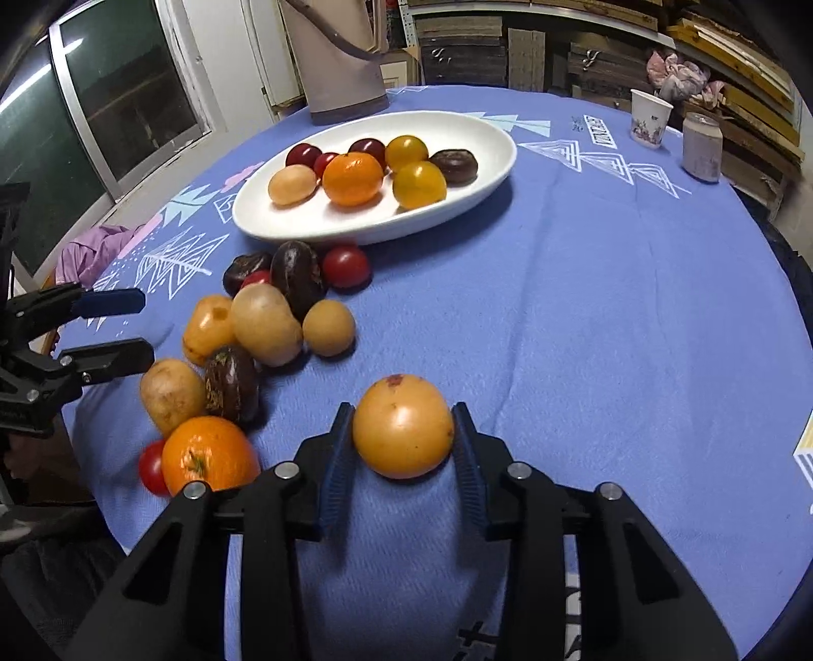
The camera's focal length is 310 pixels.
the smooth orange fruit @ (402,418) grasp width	1.4 inches
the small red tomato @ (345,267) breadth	1.1 inches
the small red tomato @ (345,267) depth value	6.9 inches
